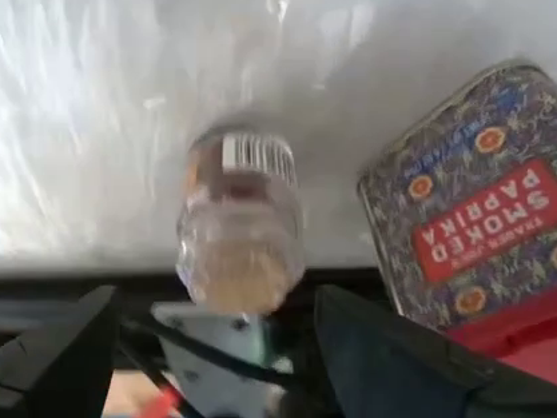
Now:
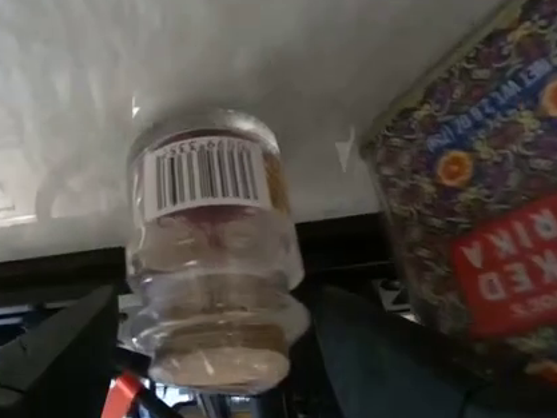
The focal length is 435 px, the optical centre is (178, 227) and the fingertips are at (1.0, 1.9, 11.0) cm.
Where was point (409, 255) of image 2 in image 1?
[388, 246]
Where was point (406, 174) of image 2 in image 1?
[388, 193]
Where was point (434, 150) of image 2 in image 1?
[408, 177]
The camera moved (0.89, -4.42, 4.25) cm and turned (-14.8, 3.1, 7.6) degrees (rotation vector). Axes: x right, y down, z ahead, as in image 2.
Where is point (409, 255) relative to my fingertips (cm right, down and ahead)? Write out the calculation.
In image 1: (388, 246)
Lens distortion: small
Corrected for the turn = (388, 246) rotated by (14.8, -3.1, -7.6) degrees = (359, 106)
Parallax in y = 106 - 255 = -149 px
Pixels from centre = 106 - 227 = -121 px
Depth = (focal length * move down - pixels from centre * move ahead) / parallax = (435 * (-4.42) - (-121) * 4.25) / (-149) = (-1922.7 - (-514.25)) / (-149) = -1408.45 / (-149) = 9.5 cm
Right of the camera = (x - centre x) * depth / focal length = (409 - 178) * 9.5 / 435 = 5.0 cm
Down from the camera = (y - centre y) * depth / focal length = (255 - 227) * 9.5 / 435 = 0.6 cm
Offset = (right, down, depth) - fingertips = (5.0, 0.6, 9.5) - (1.0, 1.9, 11.0) = (4.0, -1.3, -1.5) cm
If I closed now, would that point be between the fingertips? maybe
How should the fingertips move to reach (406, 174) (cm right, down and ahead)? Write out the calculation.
In image 1: (388, 193)
Lens distortion: small
Corrected for the turn = (388, 193) rotated by (14.8, -3.1, -7.6) degrees = (358, 50)
Parallax in y = 50 - 174 = -124 px
Pixels from centre = 50 - 227 = -177 px
Depth = (focal length * move down - pixels from centre * move ahead) / parallax = (435 * (-4.42) - (-177) * 4.25) / (-124) = (-1922.7 - (-752.25)) / (-124) = -1170.45 / (-124) = 9.4 cm
Right of the camera = (x - centre x) * depth / focal length = (406 - 178) * 9.4 / 435 = 4.9 cm
Down from the camera = (y - centre y) * depth / focal length = (174 - 227) * 9.4 / 435 = -1.1 cm
Offset = (right, down, depth) - fingertips = (4.9, -1.1, 9.4) - (1.0, 1.9, 11.0) = (3.9, -3.0, -1.6) cm
If I closed now, would that point be between the fingertips? no
